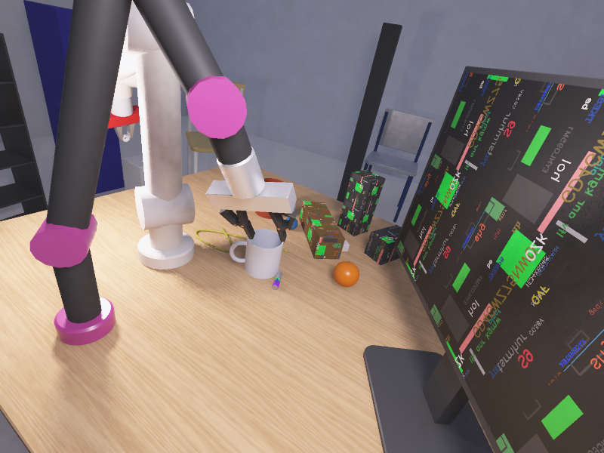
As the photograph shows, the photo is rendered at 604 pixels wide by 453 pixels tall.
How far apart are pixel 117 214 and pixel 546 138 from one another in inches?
35.82

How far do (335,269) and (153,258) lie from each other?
15.79 inches

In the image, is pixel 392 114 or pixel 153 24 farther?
pixel 392 114

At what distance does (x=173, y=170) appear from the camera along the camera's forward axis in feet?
1.941

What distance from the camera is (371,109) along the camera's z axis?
2.281m

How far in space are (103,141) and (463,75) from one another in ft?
1.845

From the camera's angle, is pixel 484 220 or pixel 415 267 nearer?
pixel 484 220

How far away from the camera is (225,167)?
15.45 inches

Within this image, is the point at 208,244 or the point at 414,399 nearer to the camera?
the point at 414,399

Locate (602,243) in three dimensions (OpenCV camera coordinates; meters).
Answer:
(0.259, 0.015, 0.264)

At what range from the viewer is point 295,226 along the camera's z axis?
2.950 feet

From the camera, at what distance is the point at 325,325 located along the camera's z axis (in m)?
0.617

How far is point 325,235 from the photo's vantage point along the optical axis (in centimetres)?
78.9

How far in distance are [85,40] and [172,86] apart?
0.218 metres

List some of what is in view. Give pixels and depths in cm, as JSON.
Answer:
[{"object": "box", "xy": [360, 201], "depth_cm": 90.3}]

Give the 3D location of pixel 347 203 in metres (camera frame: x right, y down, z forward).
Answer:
(0.141, -0.071, 0.941)

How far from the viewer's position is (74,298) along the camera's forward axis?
45.5 centimetres

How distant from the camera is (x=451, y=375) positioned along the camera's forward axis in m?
0.450
